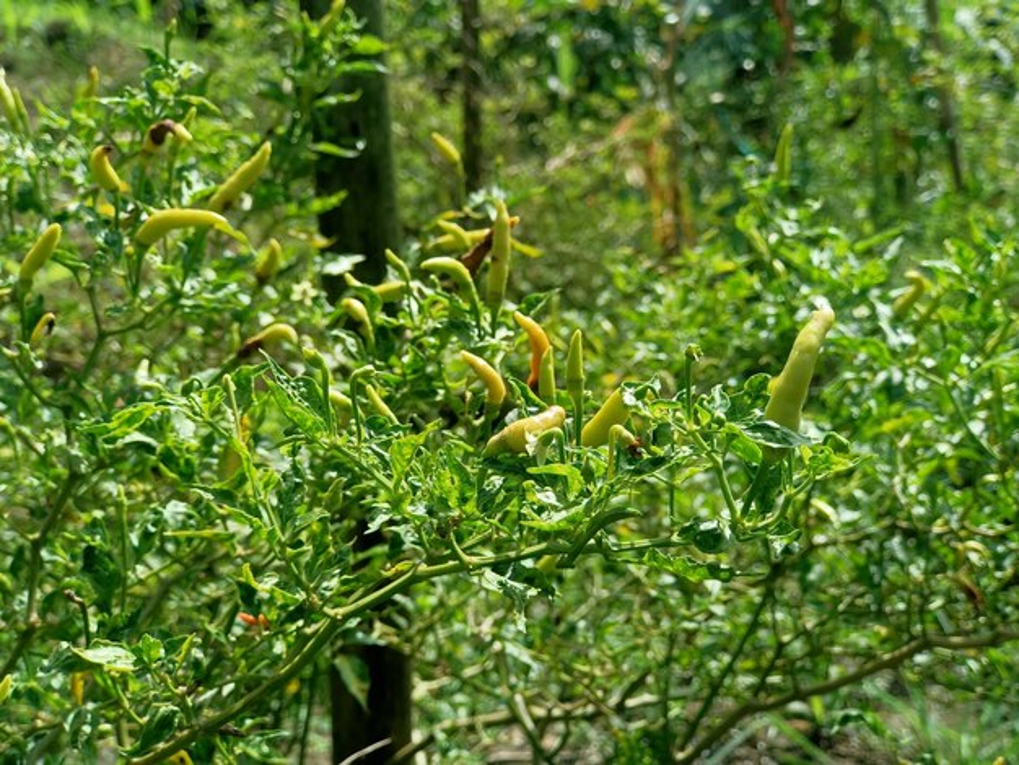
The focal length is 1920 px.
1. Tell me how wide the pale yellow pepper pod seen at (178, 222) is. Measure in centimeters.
1.0 cm
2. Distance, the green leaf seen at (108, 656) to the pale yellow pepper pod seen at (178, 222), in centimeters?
22.1 cm
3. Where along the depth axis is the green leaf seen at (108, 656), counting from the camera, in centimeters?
80.6 cm
